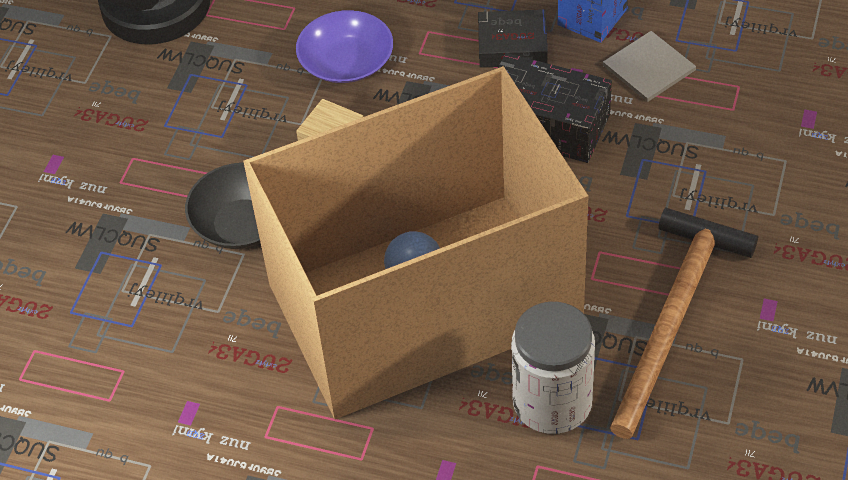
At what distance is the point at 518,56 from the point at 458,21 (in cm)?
15.8

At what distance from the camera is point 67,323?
6.368 ft

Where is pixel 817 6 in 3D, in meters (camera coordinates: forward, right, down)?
(2.182, 0.501, -0.298)

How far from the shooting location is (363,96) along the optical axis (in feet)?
6.984

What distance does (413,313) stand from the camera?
175.8cm

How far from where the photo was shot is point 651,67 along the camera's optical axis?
6.968 feet

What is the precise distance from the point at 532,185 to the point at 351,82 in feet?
1.176

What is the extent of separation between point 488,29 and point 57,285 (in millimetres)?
620

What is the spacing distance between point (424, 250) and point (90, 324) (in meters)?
0.390

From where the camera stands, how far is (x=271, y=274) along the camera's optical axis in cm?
190.8

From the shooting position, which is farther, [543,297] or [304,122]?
[304,122]

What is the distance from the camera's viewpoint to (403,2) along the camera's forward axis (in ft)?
7.300

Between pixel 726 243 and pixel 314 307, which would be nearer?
pixel 314 307

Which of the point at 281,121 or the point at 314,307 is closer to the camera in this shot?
the point at 314,307

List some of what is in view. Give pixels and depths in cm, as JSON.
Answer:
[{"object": "tile", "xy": [649, 66], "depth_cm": 212.5}, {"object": "jar", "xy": [553, 367], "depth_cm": 171.8}]

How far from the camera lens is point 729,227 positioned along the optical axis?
1.945 meters

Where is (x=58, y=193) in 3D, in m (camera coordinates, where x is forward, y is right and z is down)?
(2.059, -0.439, -0.056)

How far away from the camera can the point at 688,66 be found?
2122 millimetres
